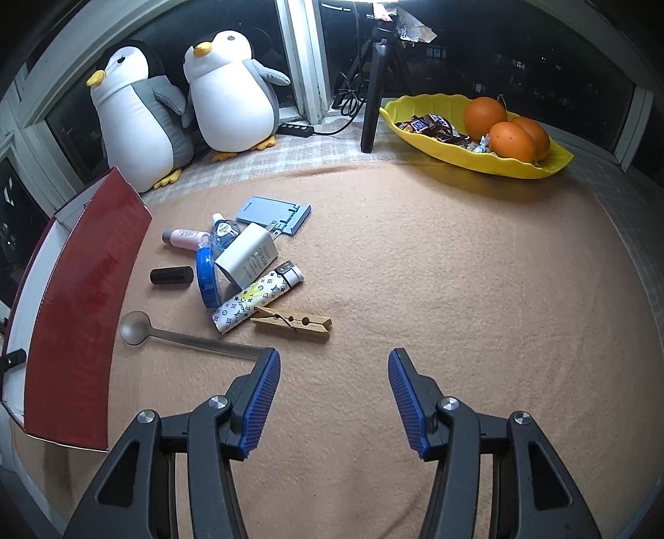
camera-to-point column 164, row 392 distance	17.0 centimeters.
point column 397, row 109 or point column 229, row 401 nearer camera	Point column 229, row 401.
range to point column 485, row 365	15.8 centimeters.
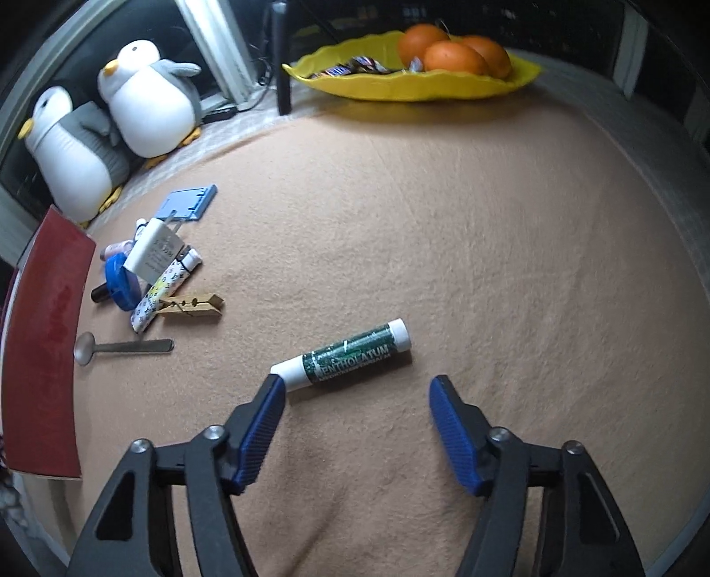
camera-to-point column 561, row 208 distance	15.5 centimeters.
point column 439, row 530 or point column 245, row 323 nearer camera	Point column 439, row 530.
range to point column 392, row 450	12.1 centimeters.
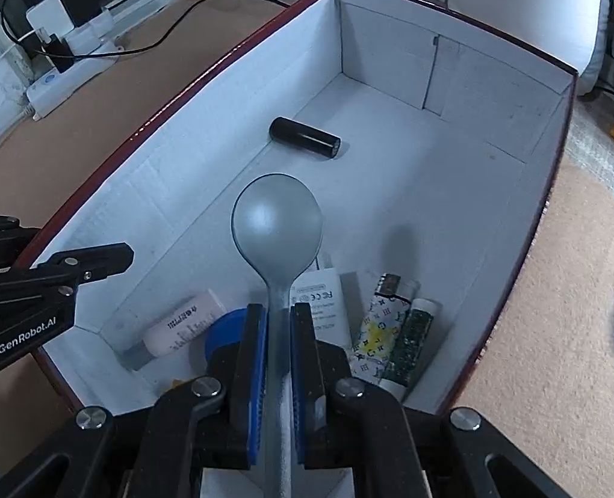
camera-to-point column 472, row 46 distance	21.0 centimeters.
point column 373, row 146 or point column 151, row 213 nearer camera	Point column 151, row 213.
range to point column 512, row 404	19.6 centimeters.
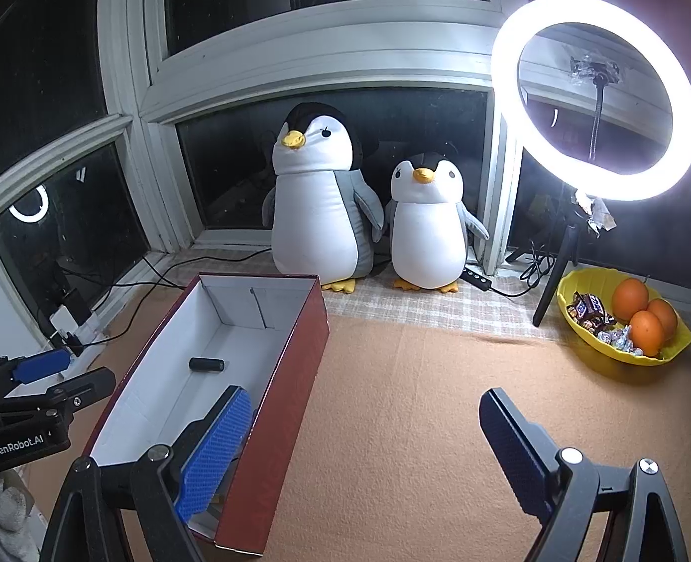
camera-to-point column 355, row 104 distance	46.0 centimeters.
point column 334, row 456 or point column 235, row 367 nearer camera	Point column 334, row 456.
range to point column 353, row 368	38.5 centimeters.
